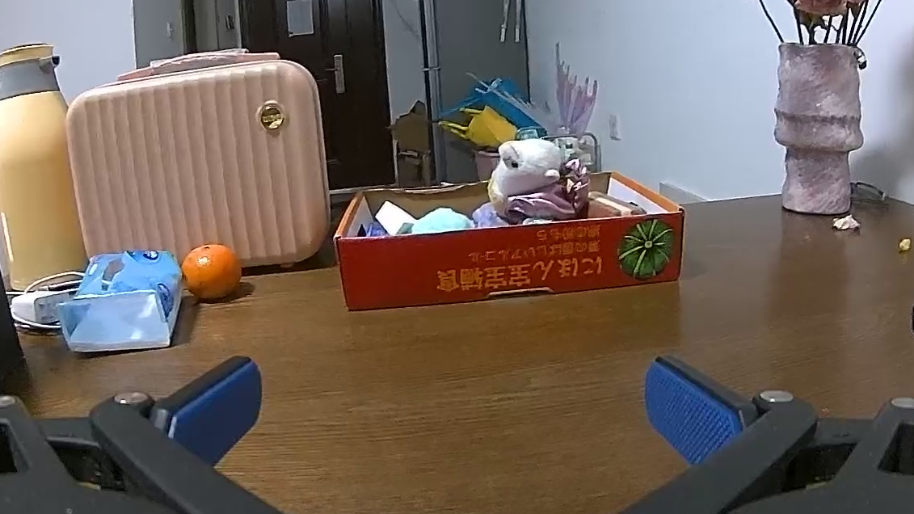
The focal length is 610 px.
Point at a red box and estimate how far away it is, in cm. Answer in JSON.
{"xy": [600, 251], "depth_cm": 55.7}
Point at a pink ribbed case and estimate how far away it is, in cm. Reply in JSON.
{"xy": [177, 164], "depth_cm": 63.0}
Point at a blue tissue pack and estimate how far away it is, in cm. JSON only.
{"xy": [124, 306], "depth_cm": 46.9}
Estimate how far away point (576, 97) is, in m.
2.529
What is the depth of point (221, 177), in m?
0.643
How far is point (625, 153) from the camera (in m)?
2.064
